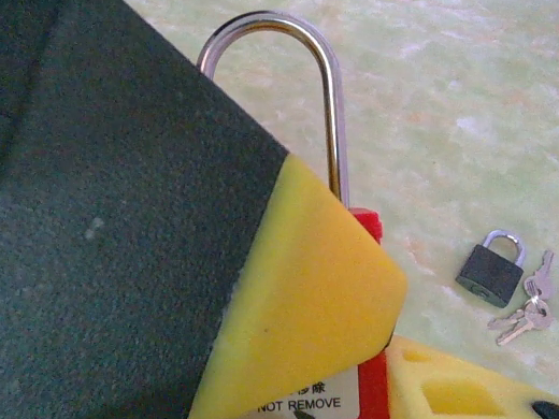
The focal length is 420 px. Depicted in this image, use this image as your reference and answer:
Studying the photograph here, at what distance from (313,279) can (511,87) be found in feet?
1.243

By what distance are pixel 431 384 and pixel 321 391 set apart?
19 mm

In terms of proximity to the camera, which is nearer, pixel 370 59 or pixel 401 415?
pixel 401 415

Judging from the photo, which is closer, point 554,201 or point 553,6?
point 554,201

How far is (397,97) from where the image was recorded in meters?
0.356

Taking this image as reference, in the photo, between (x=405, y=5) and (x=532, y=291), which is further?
(x=405, y=5)

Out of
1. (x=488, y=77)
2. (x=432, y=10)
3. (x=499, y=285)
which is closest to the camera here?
(x=499, y=285)

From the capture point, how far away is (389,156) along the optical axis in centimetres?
32.2

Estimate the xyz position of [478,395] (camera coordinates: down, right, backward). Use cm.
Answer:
(3.1, 3.3, -6.9)

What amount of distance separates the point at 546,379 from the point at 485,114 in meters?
0.206

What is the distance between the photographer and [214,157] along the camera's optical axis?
52mm

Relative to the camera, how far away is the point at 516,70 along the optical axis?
372mm

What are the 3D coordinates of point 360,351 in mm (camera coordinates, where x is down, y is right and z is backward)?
(24, 14, -71)

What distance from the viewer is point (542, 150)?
32.4cm

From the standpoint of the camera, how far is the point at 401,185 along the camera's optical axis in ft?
1.013

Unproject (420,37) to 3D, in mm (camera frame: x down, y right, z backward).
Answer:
(-166, 136, -396)

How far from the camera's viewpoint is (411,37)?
39.6cm

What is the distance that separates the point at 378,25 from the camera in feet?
1.334

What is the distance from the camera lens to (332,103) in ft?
0.291

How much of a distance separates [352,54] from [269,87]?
0.288 ft

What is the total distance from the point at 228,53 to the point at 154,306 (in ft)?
1.219

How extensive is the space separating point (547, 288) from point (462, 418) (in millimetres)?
250

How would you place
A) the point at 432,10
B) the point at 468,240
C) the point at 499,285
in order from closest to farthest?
the point at 499,285, the point at 468,240, the point at 432,10
